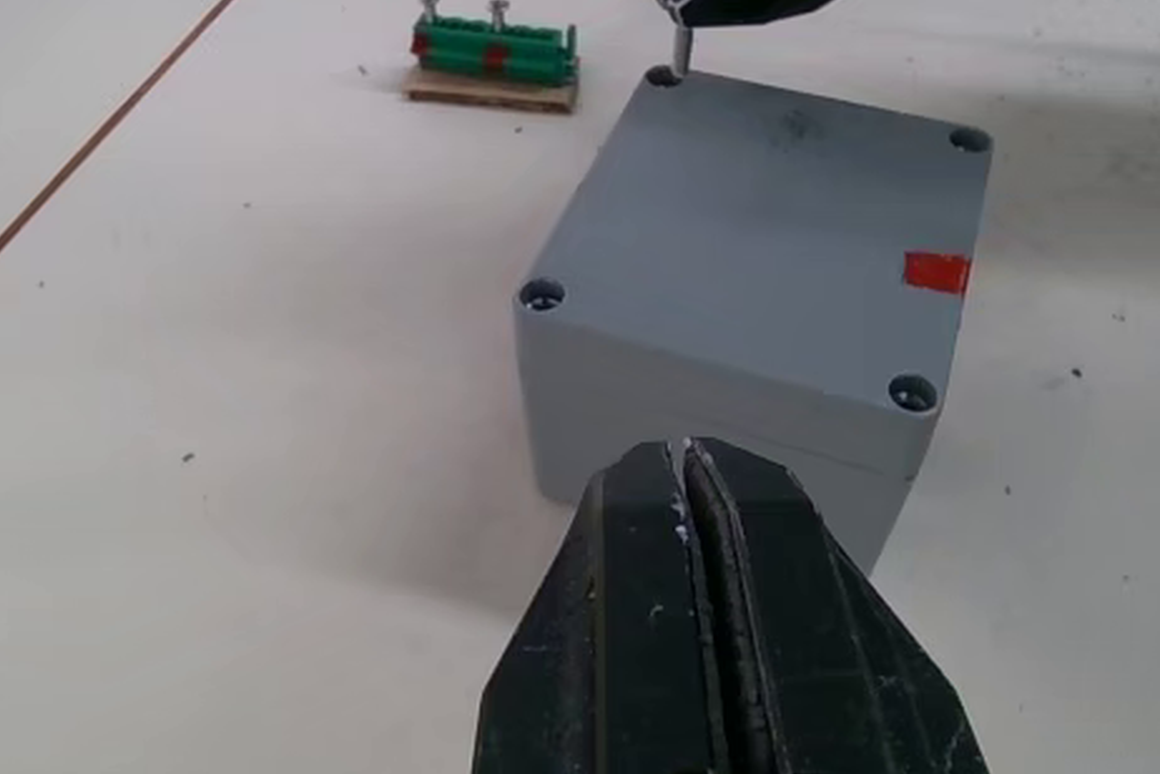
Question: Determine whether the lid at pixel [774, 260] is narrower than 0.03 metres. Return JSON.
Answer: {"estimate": false}

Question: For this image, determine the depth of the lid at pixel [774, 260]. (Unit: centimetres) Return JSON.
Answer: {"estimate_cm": 17.5}

